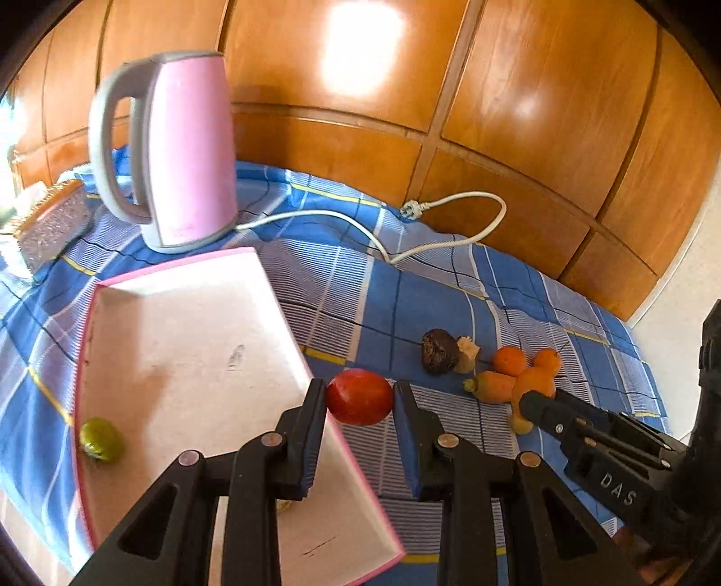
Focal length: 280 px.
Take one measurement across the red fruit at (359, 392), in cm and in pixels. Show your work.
Real size ~ 2.6 cm
Edges: (359, 368), (359, 426)
Size in the image = 426 - 368 = 58 px
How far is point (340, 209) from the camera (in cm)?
42.5
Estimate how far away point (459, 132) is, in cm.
34.3
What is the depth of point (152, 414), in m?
0.15
